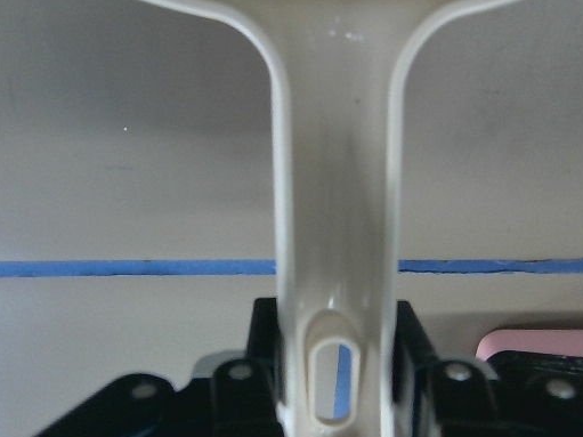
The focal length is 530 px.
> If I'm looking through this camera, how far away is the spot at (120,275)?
The distance from the camera to the spot at (120,275) is 27.0cm.
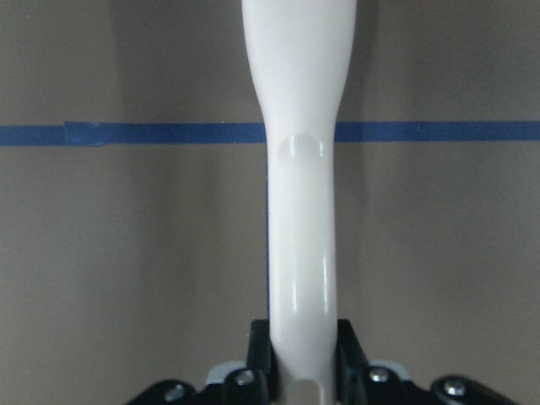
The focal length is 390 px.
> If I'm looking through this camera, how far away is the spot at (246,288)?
The distance from the camera to the spot at (246,288) is 21.0cm.
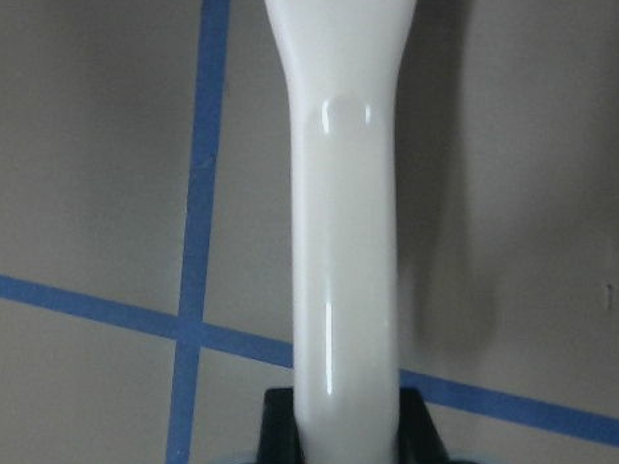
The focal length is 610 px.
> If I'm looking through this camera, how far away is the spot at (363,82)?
The distance from the camera to the spot at (363,82) is 13.6cm.
